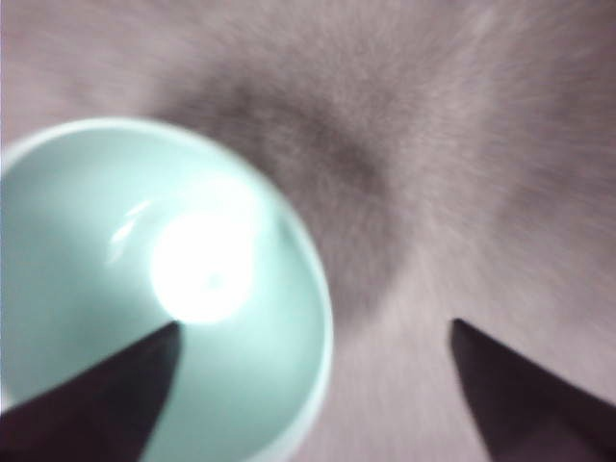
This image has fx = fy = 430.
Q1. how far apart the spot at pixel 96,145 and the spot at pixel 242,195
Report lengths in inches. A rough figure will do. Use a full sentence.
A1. The distance of the spot at pixel 96,145 from the spot at pixel 242,195 is about 2 in.

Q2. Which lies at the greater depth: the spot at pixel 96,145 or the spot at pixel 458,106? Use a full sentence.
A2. Measured from the camera, the farther of the spot at pixel 96,145 and the spot at pixel 458,106 is the spot at pixel 458,106.

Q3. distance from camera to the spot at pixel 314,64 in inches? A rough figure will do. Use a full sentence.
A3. The spot at pixel 314,64 has a depth from the camera of 6 in.

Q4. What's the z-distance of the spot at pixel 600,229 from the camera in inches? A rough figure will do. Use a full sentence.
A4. The spot at pixel 600,229 appears at a camera distance of 6 in.

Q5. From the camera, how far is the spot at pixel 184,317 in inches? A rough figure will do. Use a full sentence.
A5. The picture puts the spot at pixel 184,317 at a depth of 7 in.

